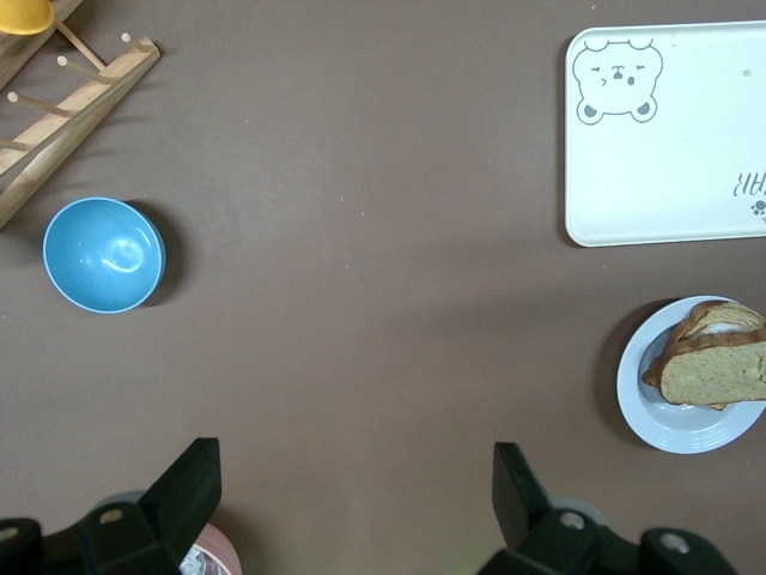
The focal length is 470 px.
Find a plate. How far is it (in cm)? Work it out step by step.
Position in the image: (666, 110)
Opposite edges: (665, 25), (665, 241)
Apparent size = 241 - 25 = 216 px
Actual size ≈ 26.8 cm
Depth = focal length · actual size / apparent size = 470 · 26.8 / 216 = 58.3 cm
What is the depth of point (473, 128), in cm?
58.4
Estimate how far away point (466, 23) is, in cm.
56.4
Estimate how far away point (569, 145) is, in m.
0.591
